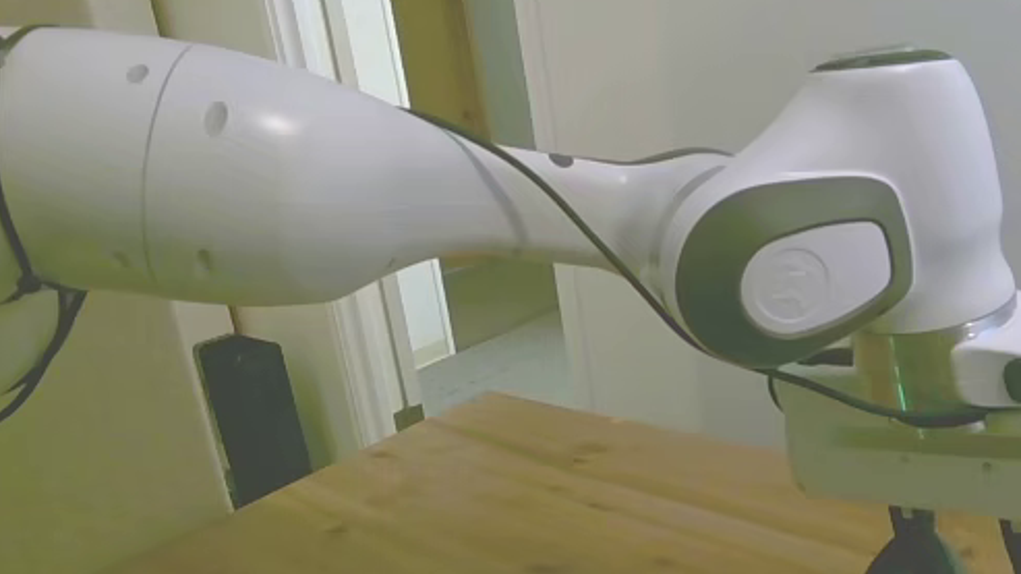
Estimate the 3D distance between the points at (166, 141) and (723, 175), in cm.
23.0
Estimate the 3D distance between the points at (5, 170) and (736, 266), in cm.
28.5
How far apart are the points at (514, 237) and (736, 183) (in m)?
0.140
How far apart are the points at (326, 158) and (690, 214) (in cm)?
15.7
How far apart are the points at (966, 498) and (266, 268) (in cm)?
37.3
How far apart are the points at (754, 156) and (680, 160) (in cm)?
9.1
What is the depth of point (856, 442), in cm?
47.3
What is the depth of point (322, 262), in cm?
33.5
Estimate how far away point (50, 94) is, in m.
0.302
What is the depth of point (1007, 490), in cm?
42.8
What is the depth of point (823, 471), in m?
0.496
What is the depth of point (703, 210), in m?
0.363
